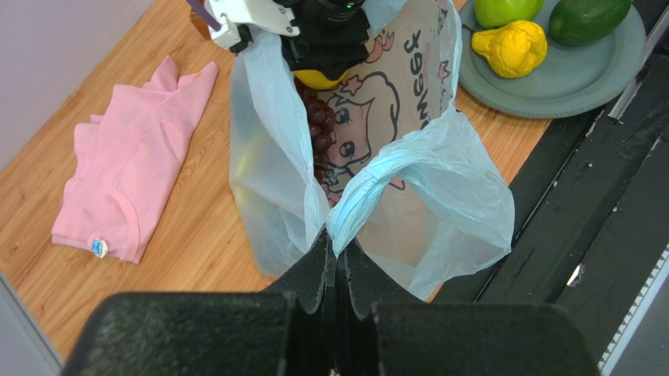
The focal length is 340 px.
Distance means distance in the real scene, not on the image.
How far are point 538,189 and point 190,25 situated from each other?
614 millimetres

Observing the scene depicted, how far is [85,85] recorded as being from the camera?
61.5 cm

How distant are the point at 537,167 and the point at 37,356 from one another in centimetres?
73.2

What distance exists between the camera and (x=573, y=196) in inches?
14.77

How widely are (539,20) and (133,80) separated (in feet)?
2.110

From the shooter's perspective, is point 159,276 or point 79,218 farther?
point 79,218

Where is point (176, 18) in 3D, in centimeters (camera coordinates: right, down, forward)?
(-29.8, -31.6, 61.4)

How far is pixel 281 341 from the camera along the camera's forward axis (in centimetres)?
3.4

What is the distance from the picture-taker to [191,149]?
0.516 metres

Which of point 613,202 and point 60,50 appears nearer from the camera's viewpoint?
point 613,202

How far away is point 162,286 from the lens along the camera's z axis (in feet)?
1.500

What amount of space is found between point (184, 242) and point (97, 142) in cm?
23.3

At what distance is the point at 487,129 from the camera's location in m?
0.422

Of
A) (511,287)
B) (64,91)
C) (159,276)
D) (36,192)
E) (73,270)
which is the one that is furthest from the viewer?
(64,91)

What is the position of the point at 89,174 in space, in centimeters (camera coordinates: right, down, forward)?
(-39.0, -2.6, 52.4)

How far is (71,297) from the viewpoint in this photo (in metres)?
0.485

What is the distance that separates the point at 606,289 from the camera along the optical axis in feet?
1.113
